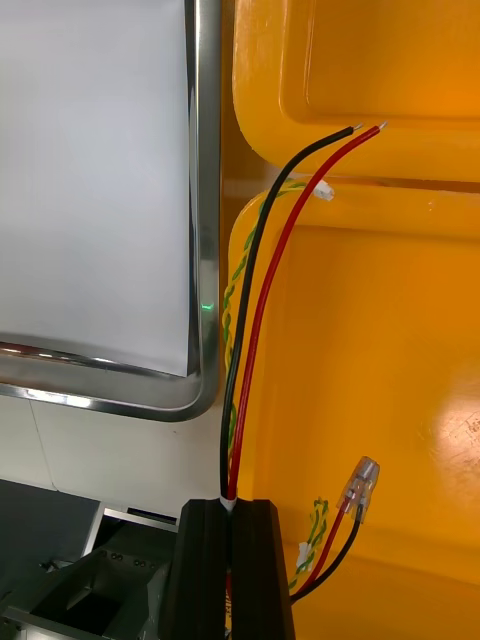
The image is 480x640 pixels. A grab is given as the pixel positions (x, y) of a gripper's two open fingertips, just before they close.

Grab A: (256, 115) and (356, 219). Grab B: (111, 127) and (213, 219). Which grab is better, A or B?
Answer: A

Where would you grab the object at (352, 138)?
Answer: [[251, 86], [377, 229]]

